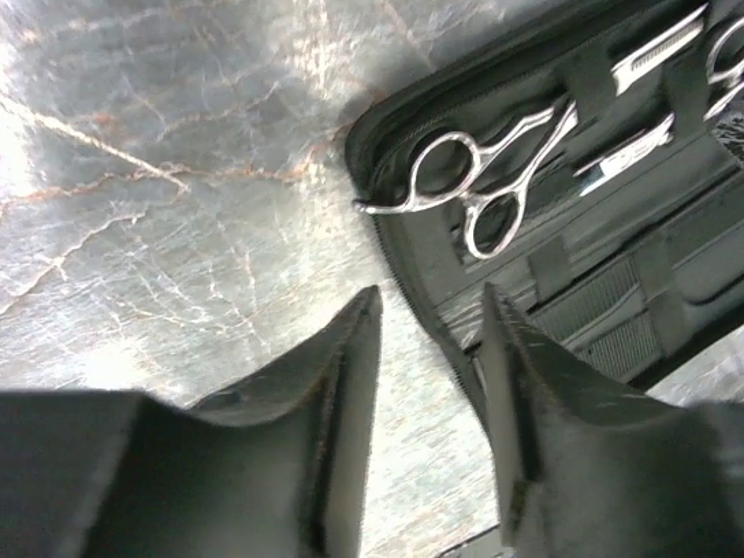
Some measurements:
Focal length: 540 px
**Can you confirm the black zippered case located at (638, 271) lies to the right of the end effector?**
yes

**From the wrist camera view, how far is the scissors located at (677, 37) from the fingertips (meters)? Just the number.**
0.137

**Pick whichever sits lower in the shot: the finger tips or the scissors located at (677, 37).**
the finger tips

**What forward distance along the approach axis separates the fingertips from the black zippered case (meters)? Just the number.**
0.068

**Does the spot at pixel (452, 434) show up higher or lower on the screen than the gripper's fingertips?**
lower

